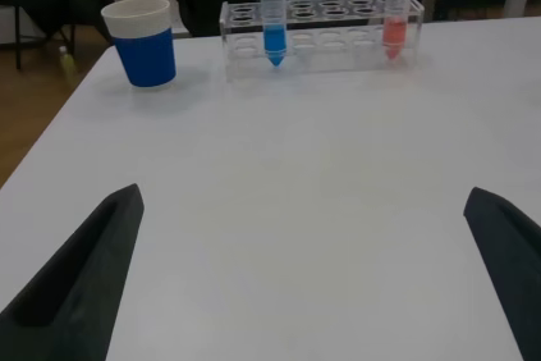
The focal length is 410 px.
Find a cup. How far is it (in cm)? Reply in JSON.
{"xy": [138, 17], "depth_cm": 43.8}
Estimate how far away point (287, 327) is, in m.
0.256
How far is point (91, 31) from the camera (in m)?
2.985
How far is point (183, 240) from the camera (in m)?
0.316
